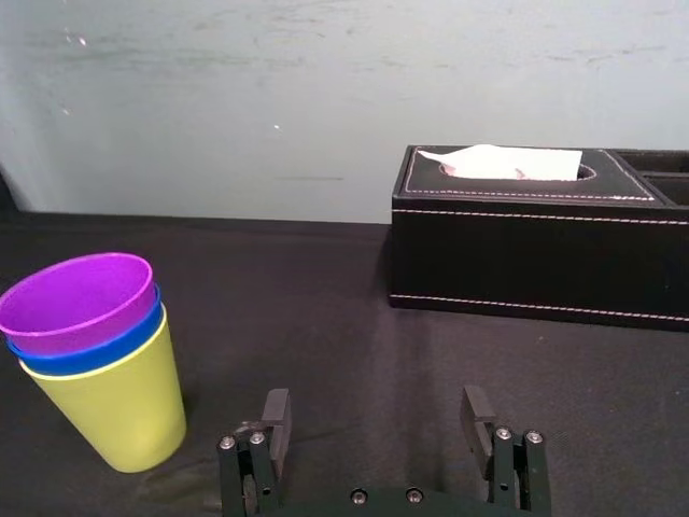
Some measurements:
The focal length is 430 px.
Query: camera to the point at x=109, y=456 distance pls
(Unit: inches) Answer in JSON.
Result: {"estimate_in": 8}
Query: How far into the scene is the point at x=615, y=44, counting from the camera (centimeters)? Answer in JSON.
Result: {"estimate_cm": 55}
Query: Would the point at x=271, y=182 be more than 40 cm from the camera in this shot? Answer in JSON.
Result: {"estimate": true}
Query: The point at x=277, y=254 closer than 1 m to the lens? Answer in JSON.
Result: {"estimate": true}
